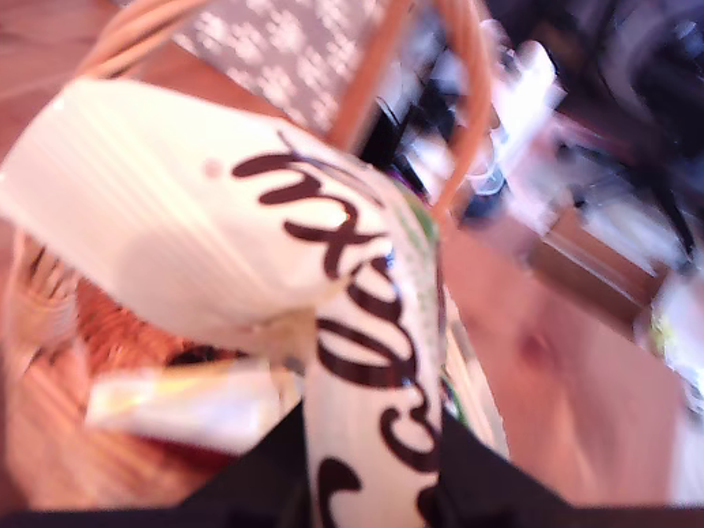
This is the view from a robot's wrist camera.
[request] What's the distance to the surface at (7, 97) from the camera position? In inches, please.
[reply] approximately 19.1 inches
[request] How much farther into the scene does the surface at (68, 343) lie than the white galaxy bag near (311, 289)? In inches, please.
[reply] approximately 5.5 inches
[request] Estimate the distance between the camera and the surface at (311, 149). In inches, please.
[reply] approximately 3.9 inches
